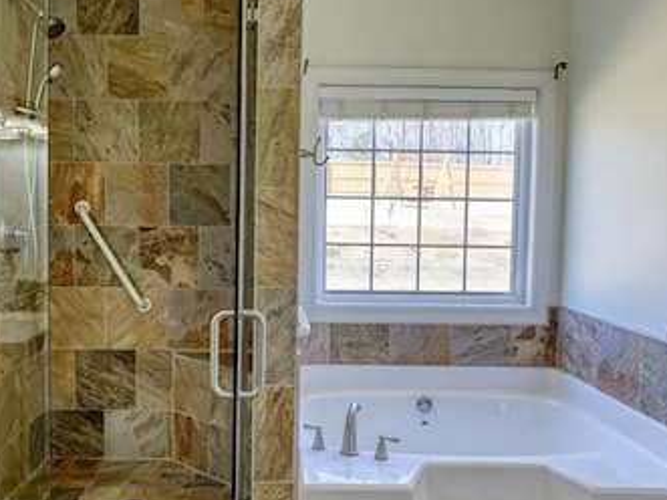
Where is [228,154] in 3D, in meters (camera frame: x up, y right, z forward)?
(0.48, -0.53, 3.02)

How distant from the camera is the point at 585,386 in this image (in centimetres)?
308

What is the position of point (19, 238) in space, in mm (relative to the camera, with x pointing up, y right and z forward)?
(50, -1409, 2622)

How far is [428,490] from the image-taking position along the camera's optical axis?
2.29 m

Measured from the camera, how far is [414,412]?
10.5 feet

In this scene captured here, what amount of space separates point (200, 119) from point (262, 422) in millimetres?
1646

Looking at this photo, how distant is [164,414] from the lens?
3112mm

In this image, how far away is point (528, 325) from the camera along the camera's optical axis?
3.36 m

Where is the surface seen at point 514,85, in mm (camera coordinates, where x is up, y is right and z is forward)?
(860, 931, 3281)

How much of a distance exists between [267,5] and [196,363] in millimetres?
1850

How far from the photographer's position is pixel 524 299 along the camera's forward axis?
340 centimetres

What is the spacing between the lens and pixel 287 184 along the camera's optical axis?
193 cm

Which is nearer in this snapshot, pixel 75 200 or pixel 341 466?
pixel 341 466

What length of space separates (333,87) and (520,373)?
179cm

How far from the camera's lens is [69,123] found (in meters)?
2.95

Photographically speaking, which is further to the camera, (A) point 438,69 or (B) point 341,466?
(A) point 438,69

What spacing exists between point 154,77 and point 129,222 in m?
0.74

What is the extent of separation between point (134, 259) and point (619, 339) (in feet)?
7.55

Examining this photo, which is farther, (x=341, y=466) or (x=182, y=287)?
(x=182, y=287)

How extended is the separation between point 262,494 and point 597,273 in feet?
6.33

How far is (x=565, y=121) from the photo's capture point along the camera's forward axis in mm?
3320
